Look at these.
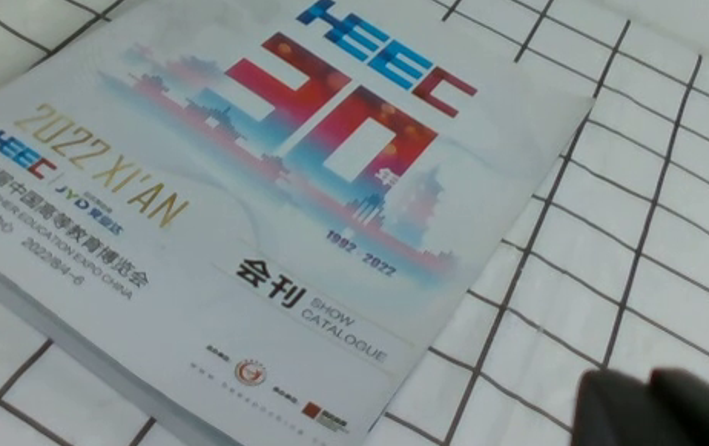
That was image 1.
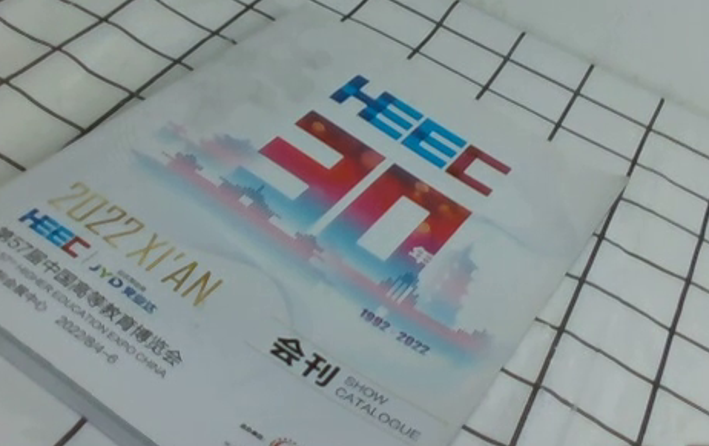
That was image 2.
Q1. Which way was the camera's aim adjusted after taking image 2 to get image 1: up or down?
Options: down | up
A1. down

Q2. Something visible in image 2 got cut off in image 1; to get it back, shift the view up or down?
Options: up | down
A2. up

